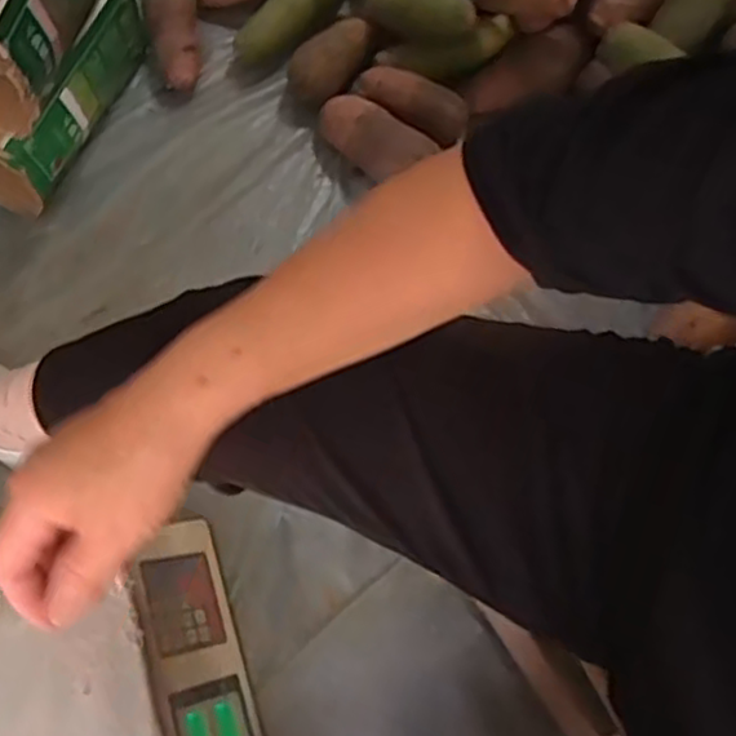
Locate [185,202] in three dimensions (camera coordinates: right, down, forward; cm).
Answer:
(-22.8, -20.7, 98.8)

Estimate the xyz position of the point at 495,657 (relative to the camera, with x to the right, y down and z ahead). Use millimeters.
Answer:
(108, 253, 781)

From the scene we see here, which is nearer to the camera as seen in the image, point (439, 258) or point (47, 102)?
point (439, 258)

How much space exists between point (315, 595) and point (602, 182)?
1.799 ft

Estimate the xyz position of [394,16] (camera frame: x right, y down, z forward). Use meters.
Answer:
(0.028, -0.404, 0.917)

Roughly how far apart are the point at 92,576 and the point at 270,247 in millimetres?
622

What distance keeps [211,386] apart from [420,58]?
2.336 ft

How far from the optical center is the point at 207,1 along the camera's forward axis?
96.4 centimetres

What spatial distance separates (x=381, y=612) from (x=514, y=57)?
0.614 meters

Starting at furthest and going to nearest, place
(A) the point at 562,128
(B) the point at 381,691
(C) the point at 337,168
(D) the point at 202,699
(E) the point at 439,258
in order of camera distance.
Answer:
(C) the point at 337,168 > (B) the point at 381,691 > (D) the point at 202,699 > (E) the point at 439,258 > (A) the point at 562,128

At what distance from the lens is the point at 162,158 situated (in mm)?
949

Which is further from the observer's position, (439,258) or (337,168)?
(337,168)

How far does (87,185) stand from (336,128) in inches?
11.49

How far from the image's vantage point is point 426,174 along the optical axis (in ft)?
1.171

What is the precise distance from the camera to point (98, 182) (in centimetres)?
91.0

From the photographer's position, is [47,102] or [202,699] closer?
[202,699]

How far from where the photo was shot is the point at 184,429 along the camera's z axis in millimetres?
348

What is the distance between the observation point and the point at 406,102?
35.01 inches

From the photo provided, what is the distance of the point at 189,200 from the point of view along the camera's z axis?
0.992 meters

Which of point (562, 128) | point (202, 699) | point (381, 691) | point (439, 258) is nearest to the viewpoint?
point (562, 128)

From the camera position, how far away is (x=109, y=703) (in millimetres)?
635

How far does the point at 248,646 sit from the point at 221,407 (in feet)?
1.492

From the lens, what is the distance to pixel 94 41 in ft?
2.680
